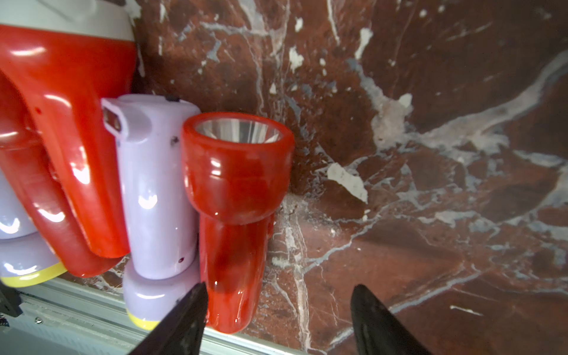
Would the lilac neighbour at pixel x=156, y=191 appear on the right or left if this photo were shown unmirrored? Left
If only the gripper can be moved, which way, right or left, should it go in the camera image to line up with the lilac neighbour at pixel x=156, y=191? Left
